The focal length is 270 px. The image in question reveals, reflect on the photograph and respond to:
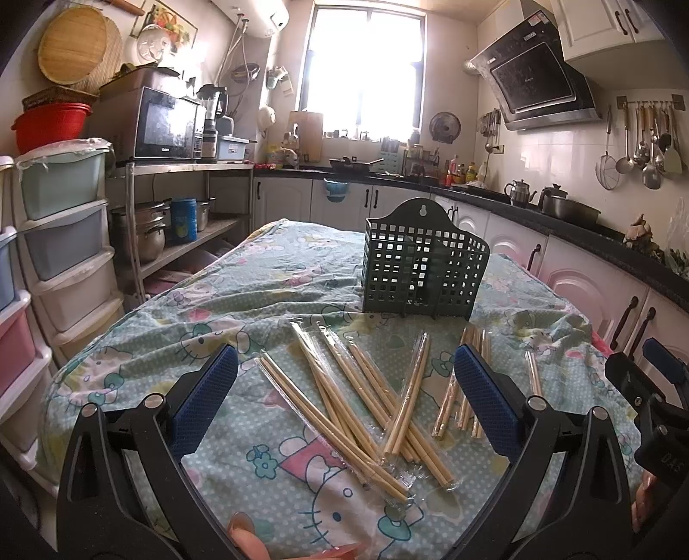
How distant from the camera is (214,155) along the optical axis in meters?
1.130

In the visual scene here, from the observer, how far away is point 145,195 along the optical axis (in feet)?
3.492

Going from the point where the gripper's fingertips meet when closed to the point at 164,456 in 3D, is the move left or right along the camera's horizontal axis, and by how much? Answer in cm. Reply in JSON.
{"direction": "left", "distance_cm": 4.2}

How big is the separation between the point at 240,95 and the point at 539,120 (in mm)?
2122

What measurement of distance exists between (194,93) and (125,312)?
1358 millimetres

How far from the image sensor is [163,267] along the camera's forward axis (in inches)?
41.49

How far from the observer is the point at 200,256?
1300mm

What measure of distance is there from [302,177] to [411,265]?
156.3 centimetres

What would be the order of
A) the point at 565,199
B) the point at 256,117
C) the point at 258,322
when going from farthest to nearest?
the point at 256,117
the point at 565,199
the point at 258,322

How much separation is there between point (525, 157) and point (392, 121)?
49.87 inches

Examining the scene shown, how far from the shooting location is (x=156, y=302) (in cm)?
31.6

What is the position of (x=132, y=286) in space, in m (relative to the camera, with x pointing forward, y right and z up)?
(0.709, -0.733, -0.040)

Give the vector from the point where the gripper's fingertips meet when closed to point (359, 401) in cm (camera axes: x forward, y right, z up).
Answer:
(9.0, 1.4, -7.9)

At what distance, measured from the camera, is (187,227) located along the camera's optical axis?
1.025 m

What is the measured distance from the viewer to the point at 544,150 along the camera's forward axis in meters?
1.131

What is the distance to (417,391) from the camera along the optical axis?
225 millimetres

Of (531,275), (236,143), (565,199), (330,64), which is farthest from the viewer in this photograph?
(330,64)

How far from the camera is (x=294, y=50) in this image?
1.773 meters

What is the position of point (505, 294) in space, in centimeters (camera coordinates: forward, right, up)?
(47.9, 33.6, -3.9)

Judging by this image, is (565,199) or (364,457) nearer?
(364,457)

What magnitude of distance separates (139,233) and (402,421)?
3.105ft

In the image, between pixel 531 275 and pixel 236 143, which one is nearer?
pixel 531 275

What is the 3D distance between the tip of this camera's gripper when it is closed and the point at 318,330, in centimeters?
19.1

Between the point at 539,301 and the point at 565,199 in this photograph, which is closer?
the point at 539,301

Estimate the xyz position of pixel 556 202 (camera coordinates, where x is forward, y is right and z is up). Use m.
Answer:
(0.856, 0.933, 0.320)

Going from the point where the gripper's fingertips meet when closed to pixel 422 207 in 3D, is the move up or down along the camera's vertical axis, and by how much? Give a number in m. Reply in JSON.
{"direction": "up", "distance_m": 0.139}

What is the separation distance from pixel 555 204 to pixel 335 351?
1183 millimetres
